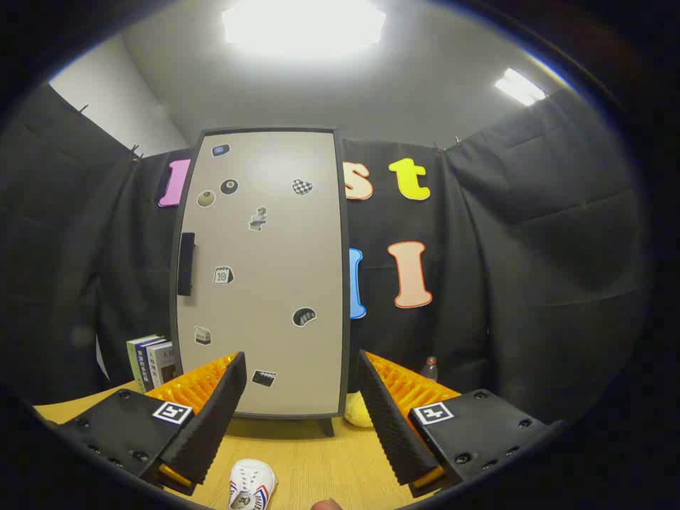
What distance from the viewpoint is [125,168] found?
31.06 inches

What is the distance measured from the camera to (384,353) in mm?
915

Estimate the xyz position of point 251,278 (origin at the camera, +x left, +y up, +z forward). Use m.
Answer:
(0.174, -0.054, 0.436)

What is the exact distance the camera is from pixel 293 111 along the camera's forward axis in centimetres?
159.7

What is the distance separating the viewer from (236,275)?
1.411 ft

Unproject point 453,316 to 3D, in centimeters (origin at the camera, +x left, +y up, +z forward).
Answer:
(-48.6, -28.7, 86.1)

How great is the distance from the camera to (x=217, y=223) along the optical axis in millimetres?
439

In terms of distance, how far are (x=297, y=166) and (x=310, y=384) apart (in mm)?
562

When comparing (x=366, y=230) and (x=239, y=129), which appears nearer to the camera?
(x=239, y=129)

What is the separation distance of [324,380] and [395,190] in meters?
0.956

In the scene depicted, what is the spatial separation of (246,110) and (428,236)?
1.846 metres

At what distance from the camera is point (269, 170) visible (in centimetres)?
48.5

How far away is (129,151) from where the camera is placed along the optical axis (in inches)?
30.99

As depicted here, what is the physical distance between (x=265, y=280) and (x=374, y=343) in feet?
2.236

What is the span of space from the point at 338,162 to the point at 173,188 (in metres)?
0.878

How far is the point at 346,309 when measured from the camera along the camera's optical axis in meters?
0.463

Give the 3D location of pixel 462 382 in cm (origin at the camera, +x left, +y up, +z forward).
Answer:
(-57.3, -63.1, 77.5)

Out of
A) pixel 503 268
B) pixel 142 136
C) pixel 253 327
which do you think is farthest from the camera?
pixel 142 136

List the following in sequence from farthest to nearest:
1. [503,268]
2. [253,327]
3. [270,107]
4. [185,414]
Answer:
[270,107]
[503,268]
[253,327]
[185,414]

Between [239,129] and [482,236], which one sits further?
[482,236]

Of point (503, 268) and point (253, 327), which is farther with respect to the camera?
point (503, 268)

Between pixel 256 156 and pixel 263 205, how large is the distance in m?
0.156

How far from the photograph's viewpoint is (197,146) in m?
0.462
